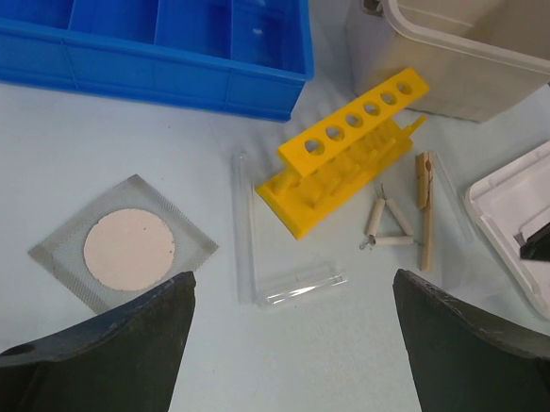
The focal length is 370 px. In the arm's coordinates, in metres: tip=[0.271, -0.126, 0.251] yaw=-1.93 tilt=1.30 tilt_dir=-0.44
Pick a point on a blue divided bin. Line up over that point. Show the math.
Blue divided bin: at (147, 51)
Where the gripper would land: (225, 339)
Error right in the picture ~ -0.104 m
Error up in the picture ~ 0.260 m
Picture right, in the arm's axes = (cos(yaw), sin(yaw)) = (cos(-1.93), sin(-1.93)) = (-0.352, -0.936)
Picture up, in the arm's axes = (-sin(yaw), cos(yaw)) = (0.936, -0.352)
Move = error right * picture right + error up * picture up = -0.104 * (-0.352, -0.936) + 0.260 * (0.936, -0.352) = (0.280, 0.006) m
New position = tip + move = (0.271, -0.126) + (0.280, 0.006) = (0.551, -0.120) m
Distance to move = sqrt(0.280**2 + 0.006**2) = 0.280 m
Lined up before the move (within 0.02 m)? 0.280 >= 0.02, so no
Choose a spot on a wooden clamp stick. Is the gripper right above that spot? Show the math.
Wooden clamp stick: at (424, 167)
Where the gripper would land: (225, 339)
Error right in the picture ~ 0.257 m
Error up in the picture ~ 0.237 m
Picture right, in the arm's axes = (cos(yaw), sin(yaw)) = (cos(-1.93), sin(-1.93)) = (-0.352, -0.936)
Picture up, in the arm's axes = (-sin(yaw), cos(yaw)) = (0.936, -0.352)
Move = error right * picture right + error up * picture up = 0.257 * (-0.352, -0.936) + 0.237 * (0.936, -0.352) = (0.131, -0.324) m
New position = tip + move = (0.271, -0.126) + (0.131, -0.324) = (0.402, -0.450) m
Distance to move = sqrt(0.131**2 + (-0.324)**2) = 0.349 m
Lined up (within 0.02 m)? 0.349 >= 0.02, so no
